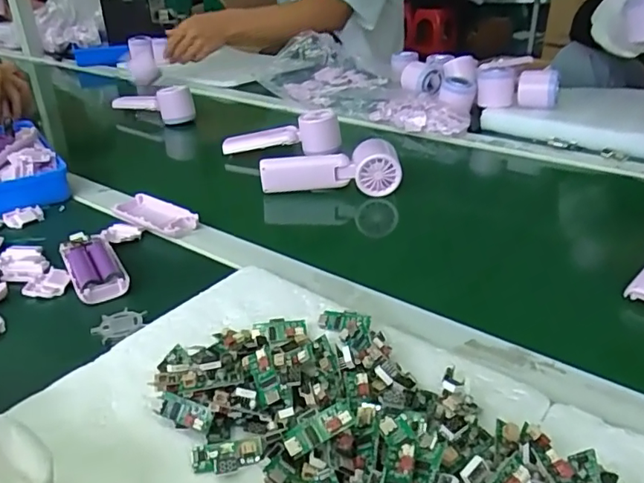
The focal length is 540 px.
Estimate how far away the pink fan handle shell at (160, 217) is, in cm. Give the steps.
Edges: (120, 203), (195, 229)
True size ≈ 8.6 cm
Apparent size = sqrt((195 - 120)^2 + (229 - 203)^2) = 79 px
Depth = focal length * true size / apparent size = 540 * 8.6 / 79 = 58.8 cm
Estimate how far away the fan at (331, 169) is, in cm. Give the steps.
Edges: (262, 190), (400, 163)
True size ≈ 16.9 cm
Apparent size = sqrt((400 - 262)^2 + (190 - 163)^2) = 141 px
Depth = focal length * true size / apparent size = 540 * 16.9 / 141 = 64.7 cm
